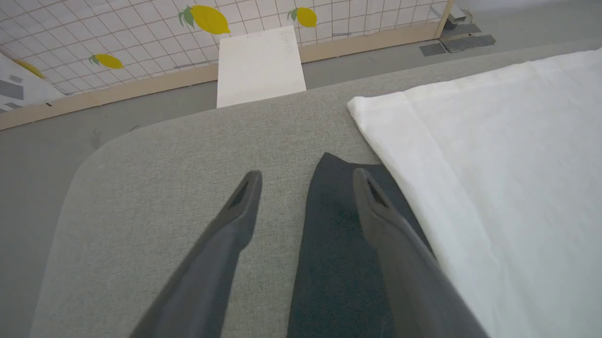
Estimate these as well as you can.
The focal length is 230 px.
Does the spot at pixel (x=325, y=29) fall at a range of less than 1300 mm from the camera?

Yes.

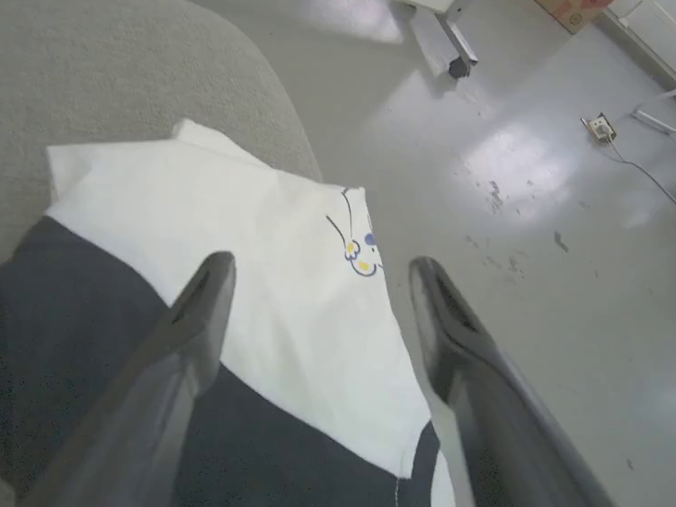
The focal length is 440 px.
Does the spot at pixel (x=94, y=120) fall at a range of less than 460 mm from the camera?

Yes.

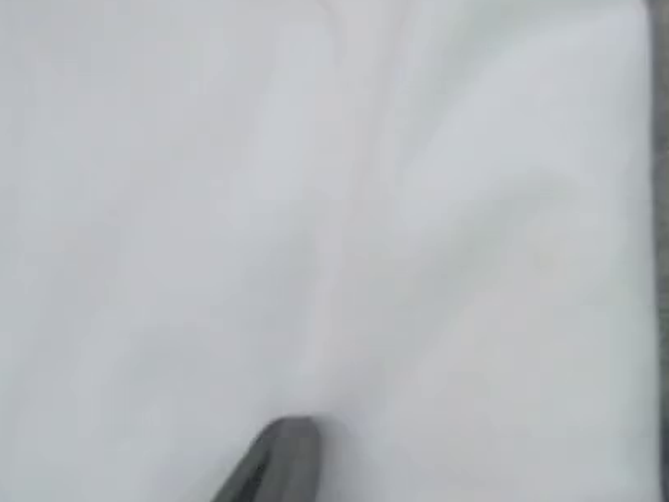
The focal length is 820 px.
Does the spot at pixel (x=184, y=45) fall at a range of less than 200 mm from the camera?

Yes.

